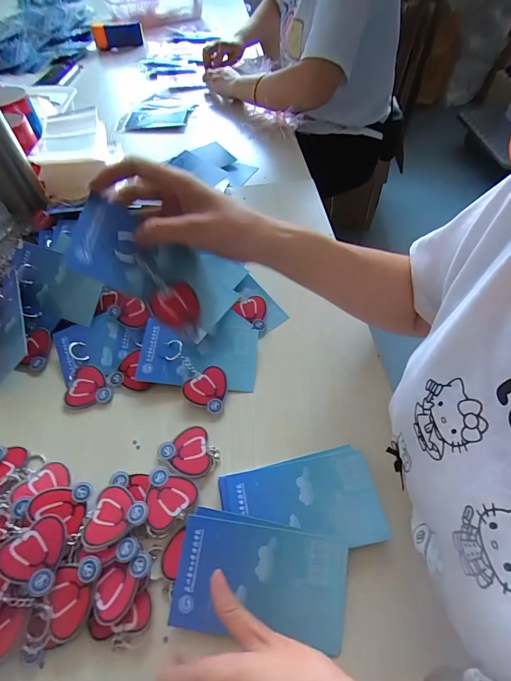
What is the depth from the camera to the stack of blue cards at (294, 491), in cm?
32.9
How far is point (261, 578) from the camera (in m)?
0.292
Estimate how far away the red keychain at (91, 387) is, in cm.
41.0
